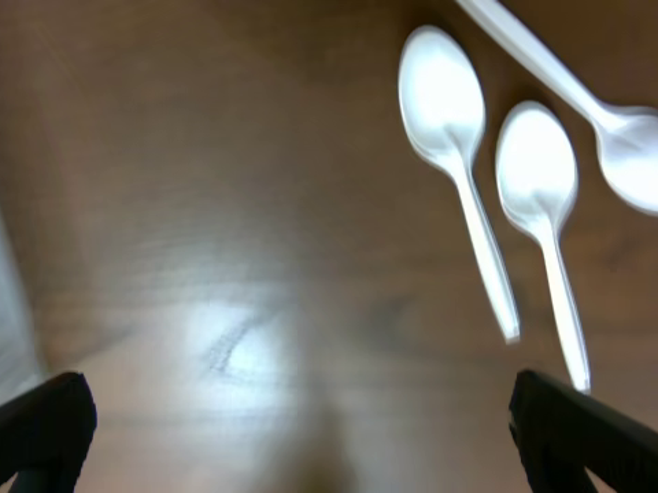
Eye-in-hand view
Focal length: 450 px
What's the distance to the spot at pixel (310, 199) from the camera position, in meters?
0.230 meters

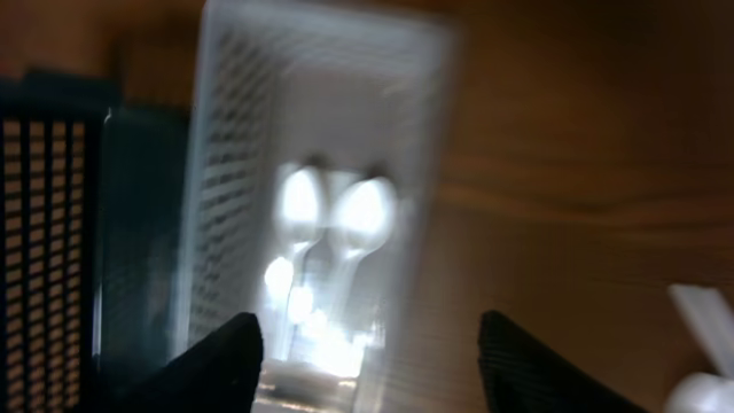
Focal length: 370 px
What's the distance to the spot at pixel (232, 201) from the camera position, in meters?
0.257 meters

